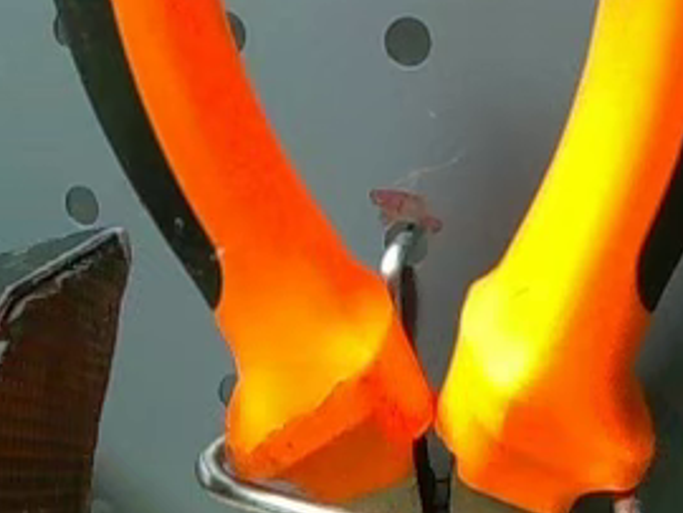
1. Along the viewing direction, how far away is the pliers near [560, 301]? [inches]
approximately 3.4 inches
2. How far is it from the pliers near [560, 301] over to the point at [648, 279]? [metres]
approximately 0.008 metres
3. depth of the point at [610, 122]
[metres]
approximately 0.079 metres
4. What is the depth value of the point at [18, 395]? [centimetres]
approximately 7.5 centimetres
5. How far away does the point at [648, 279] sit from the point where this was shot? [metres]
approximately 0.087 metres
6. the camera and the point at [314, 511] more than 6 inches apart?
no
